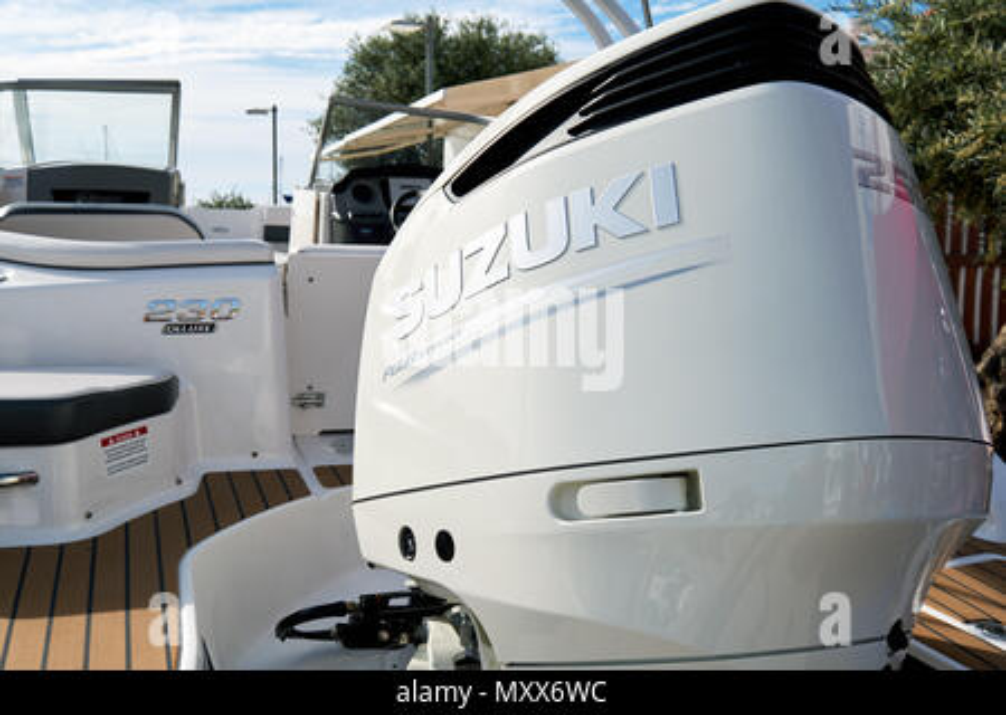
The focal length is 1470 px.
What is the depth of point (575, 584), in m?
2.38
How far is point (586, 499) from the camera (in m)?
2.37
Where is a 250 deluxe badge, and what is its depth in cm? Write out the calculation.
Position in the image: (191, 313)
Edge pixels: (144, 318), (240, 311)
Apparent size = sqrt((240 - 144)^2 + (318 - 311)^2) = 96 px
True size: about 24.0 cm
Distance = focal length * true size / apparent size = 1470 * 24.0 / 96 = 367.5 cm
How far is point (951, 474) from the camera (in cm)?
239.0
